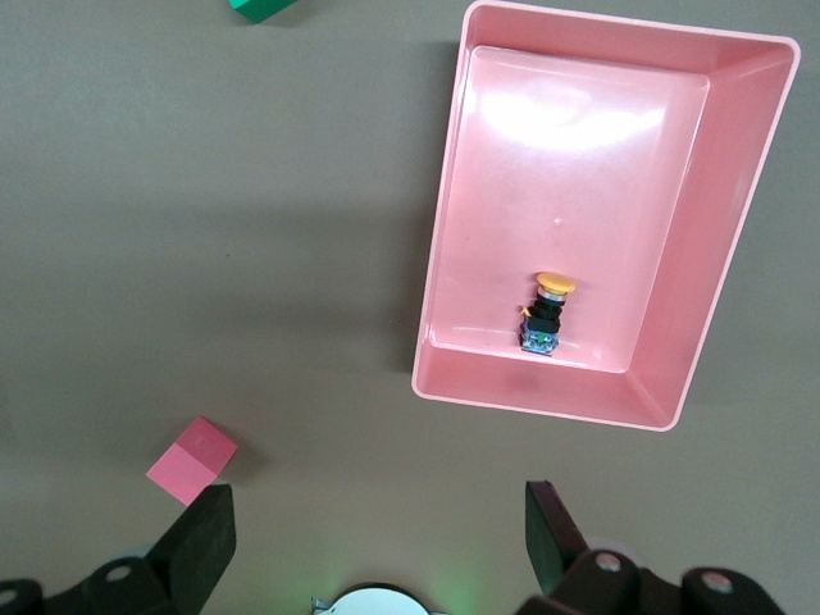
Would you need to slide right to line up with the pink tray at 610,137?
yes
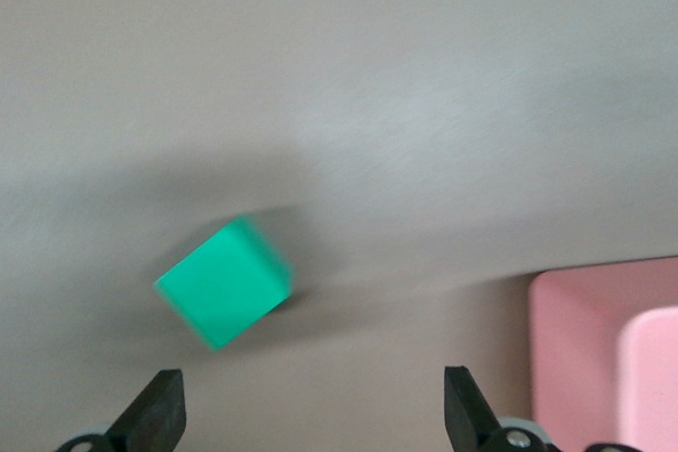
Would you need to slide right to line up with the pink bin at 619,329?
yes
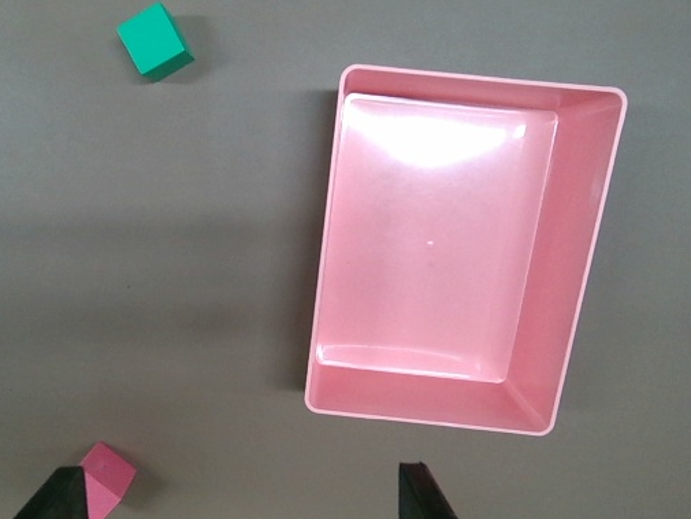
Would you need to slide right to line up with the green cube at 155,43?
no
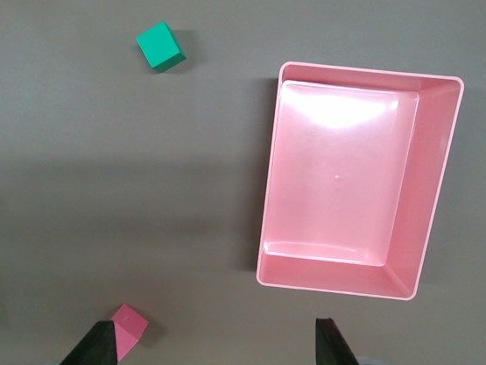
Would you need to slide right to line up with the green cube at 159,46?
no
